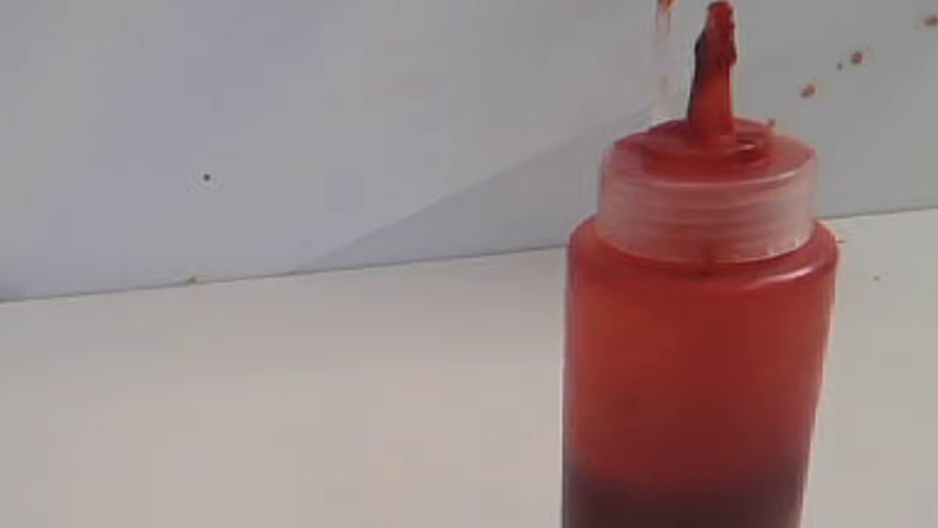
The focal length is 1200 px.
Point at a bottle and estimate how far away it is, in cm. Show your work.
Position in the image: (688, 391)
Endpoints: (566, 354), (823, 377)
Size in pixels = √((823 − 566)² + (377 − 354)²) = 258 px
Physical size ≈ 6.7 cm
Depth = focal length × physical size ÷ size in pixels = 1200 × 6.7 ÷ 258 = 31.2 cm
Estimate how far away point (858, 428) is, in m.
0.512
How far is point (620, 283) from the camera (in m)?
0.312
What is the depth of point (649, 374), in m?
0.317
